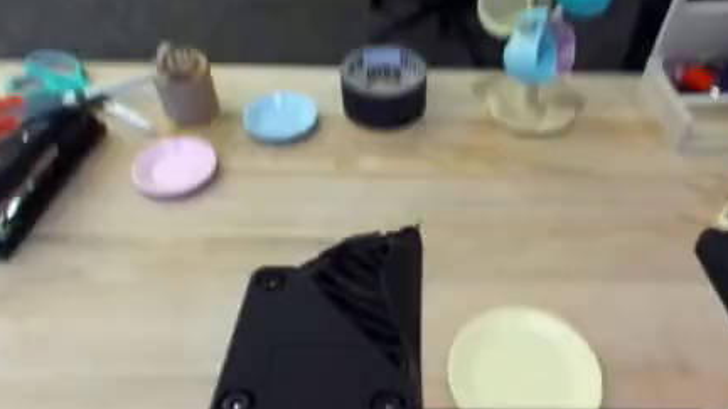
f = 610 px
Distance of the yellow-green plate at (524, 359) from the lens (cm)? Close to 46.6 cm.
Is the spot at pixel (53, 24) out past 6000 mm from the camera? no
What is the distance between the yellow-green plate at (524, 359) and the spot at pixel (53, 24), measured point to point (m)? roughly 2.658 m
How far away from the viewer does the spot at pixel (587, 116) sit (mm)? The camera is 666 mm from the spot at pixel (587, 116).
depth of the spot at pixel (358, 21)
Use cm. 253.3 cm from the camera.
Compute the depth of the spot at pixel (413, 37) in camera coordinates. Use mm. 2362 mm from the camera.
